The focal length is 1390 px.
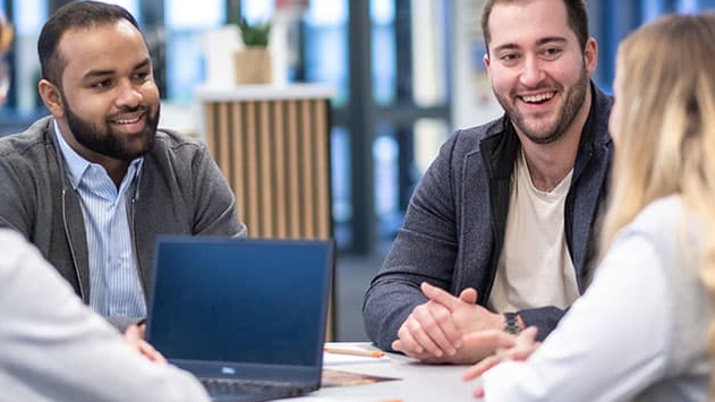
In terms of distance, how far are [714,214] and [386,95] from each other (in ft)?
32.7

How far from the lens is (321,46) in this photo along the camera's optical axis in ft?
37.9

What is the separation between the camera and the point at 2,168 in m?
2.81

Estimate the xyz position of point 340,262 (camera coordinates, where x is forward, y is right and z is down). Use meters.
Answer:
(11.27, -0.14, 0.50)

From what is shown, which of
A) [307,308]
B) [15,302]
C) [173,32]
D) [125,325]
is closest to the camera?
[15,302]

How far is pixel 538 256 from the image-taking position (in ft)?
9.30

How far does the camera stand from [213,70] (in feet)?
19.5

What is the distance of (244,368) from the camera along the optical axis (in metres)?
2.12

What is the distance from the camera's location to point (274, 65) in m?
5.94

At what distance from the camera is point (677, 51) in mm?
1830

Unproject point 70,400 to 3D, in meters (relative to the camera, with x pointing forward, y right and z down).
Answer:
(1.62, -0.34, 0.23)

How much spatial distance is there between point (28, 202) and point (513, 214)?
38.9 inches

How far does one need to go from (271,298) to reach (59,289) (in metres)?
0.52

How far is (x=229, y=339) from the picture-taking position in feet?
6.98

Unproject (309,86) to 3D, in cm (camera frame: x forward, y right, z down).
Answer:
(570, -19, -47)

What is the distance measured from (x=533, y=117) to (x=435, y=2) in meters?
8.86

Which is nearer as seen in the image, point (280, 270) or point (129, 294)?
point (280, 270)

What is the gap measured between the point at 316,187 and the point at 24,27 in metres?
6.18

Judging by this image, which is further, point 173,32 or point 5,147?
point 173,32

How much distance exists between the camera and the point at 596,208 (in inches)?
109

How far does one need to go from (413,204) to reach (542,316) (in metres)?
0.53

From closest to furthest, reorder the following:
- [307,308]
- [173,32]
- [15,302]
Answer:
[15,302], [307,308], [173,32]

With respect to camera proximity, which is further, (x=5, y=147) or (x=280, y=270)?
(x=5, y=147)
